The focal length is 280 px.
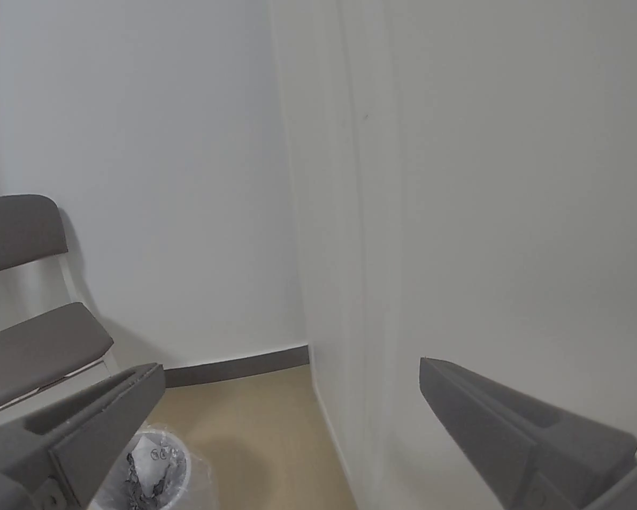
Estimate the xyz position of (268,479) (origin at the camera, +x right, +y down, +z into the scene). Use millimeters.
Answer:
(-114, 593, 613)

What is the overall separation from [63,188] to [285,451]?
3.333 feet

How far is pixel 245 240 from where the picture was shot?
0.818 m

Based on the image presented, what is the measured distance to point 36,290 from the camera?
2.183 ft

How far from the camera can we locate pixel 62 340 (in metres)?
0.474

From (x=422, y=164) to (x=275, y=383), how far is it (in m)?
0.966

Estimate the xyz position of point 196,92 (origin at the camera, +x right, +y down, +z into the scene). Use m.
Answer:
(-0.332, -0.446, 0.640)

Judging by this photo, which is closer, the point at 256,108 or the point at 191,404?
the point at 256,108

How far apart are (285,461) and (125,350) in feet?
2.154

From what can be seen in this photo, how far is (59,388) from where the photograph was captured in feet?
1.319

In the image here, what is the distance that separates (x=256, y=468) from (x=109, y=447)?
2.616 feet

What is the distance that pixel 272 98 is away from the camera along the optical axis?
694 mm

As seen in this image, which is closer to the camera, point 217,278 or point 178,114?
point 178,114

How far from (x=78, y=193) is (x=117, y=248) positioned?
0.208 meters

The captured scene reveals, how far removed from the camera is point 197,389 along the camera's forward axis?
3.008 ft

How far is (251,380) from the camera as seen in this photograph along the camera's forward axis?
3.159 feet

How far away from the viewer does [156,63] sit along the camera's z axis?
57.9 centimetres

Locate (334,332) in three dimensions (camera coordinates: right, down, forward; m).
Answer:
(0.026, 0.123, 0.436)

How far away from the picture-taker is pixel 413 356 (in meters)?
0.209

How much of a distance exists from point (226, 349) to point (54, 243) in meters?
0.662

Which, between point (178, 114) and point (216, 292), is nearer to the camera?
point (178, 114)
